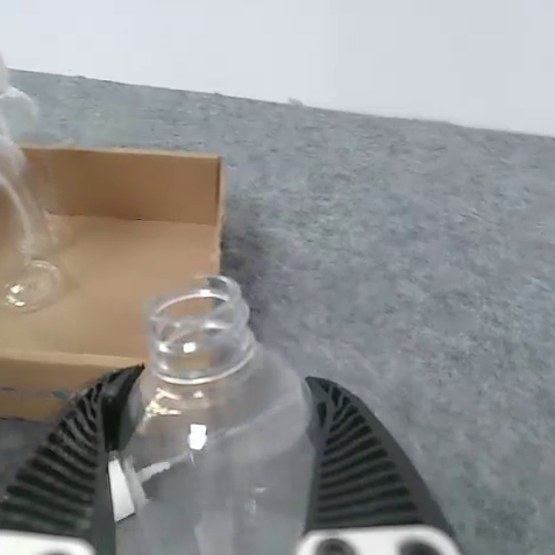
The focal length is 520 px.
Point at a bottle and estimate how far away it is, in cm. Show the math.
Location: (216, 456)
Edge pixels: (126, 415), (312, 415)
Size in the image = 312 − 126 = 186 px
Real size ≈ 4.0 cm
Depth = focal length × real size ÷ size in the image = 520 × 4.0 ÷ 186 = 11.2 cm
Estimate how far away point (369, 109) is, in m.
0.471
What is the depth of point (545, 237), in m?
0.365
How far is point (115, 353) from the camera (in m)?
0.282
